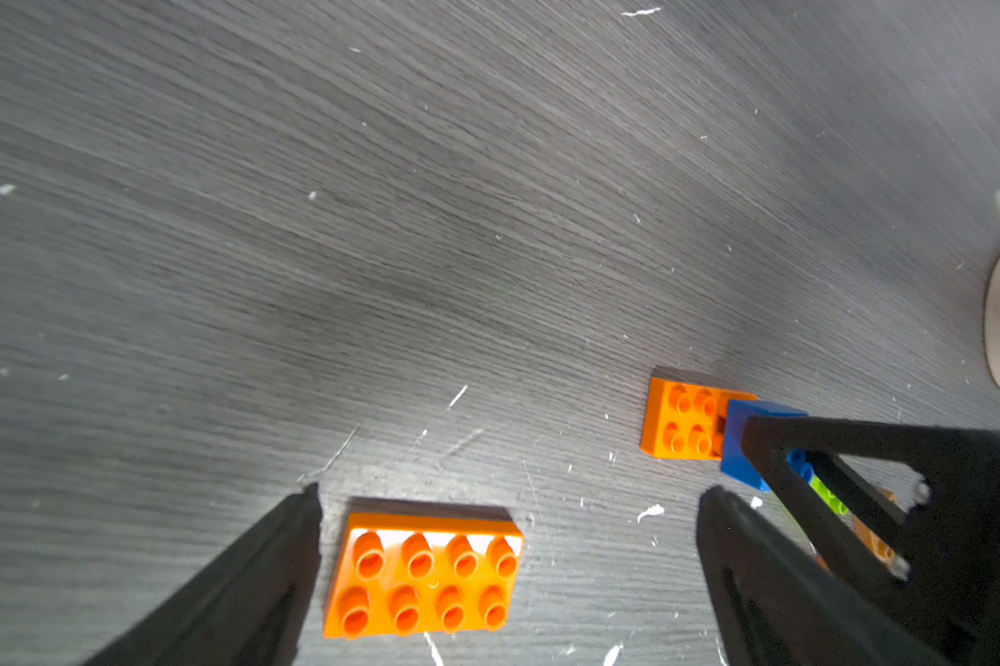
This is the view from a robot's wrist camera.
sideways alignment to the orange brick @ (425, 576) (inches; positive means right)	-1.0
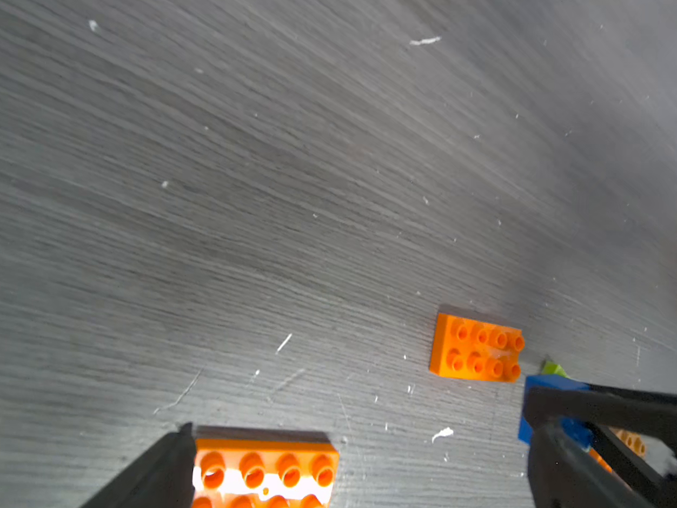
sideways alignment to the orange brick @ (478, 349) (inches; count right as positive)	+2.9
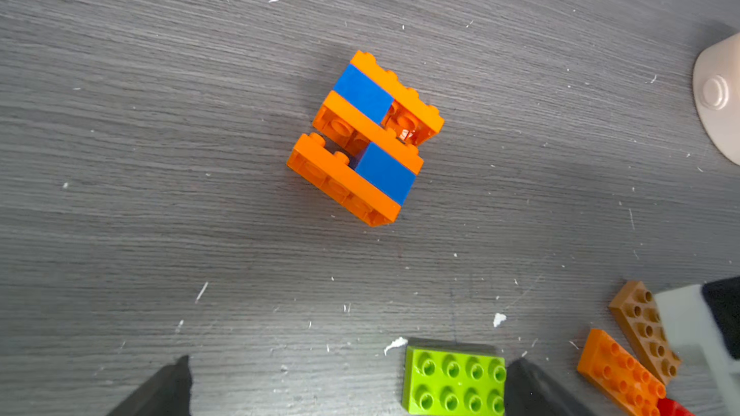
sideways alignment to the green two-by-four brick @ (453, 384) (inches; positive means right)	+2.6
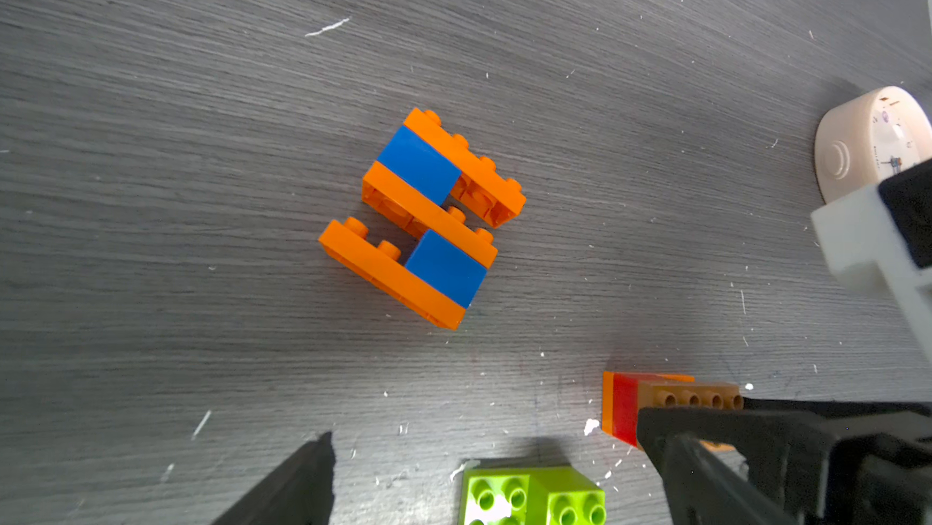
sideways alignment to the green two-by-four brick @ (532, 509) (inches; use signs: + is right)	+0.8
